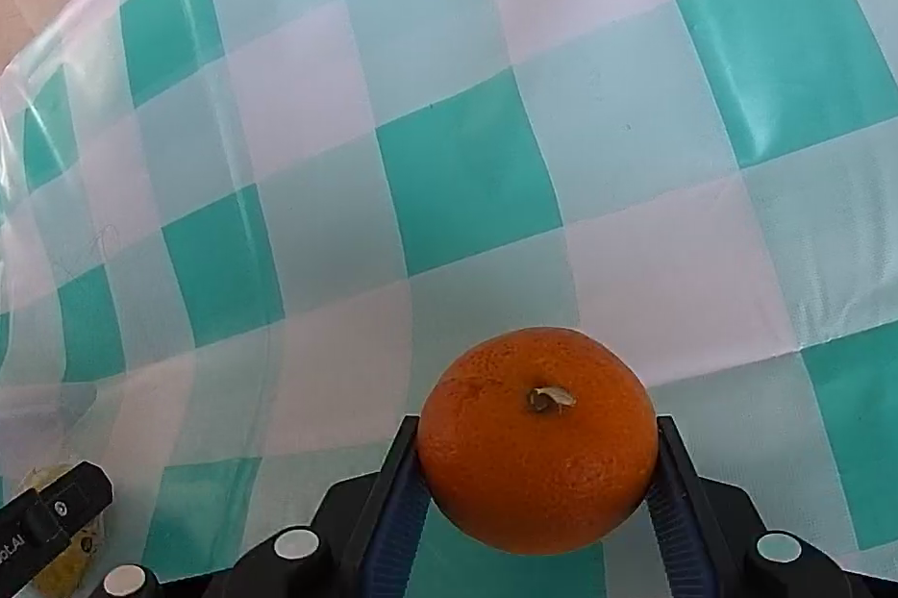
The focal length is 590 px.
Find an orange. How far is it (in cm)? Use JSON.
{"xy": [536, 437], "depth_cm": 9.5}
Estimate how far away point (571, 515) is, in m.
0.094
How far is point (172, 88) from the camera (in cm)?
21.1
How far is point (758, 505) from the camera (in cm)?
12.1
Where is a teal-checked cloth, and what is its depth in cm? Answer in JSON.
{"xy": [861, 68], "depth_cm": 14.9}
